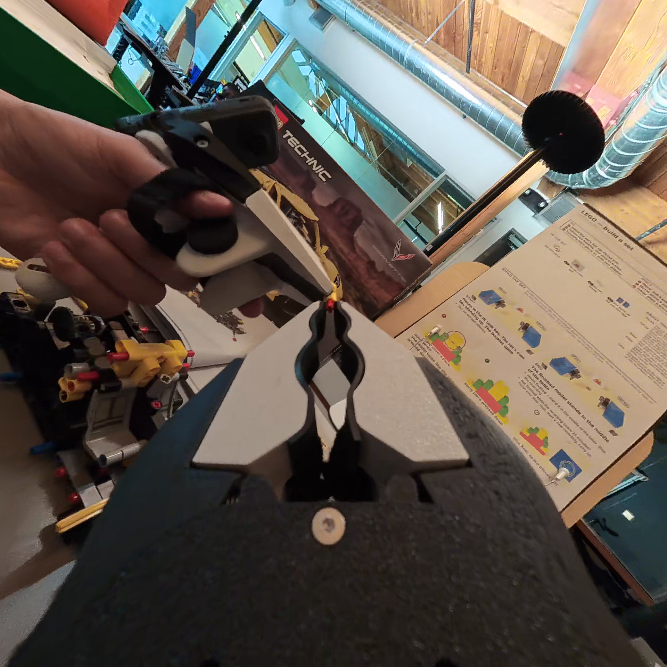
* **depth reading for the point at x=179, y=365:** 0.183 m
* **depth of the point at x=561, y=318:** 0.409 m
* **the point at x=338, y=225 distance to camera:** 0.425 m
